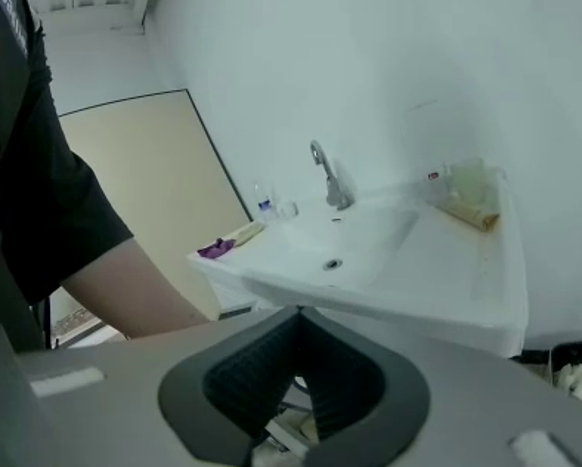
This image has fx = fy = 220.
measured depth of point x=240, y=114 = 1.055 meters
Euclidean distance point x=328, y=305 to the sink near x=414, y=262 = 0.170 meters
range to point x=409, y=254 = 0.390 meters
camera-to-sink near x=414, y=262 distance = 0.364 meters
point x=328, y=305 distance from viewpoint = 0.345 meters
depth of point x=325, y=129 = 0.754 meters
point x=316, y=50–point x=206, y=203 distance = 1.066 meters
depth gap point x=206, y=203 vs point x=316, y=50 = 0.746 meters
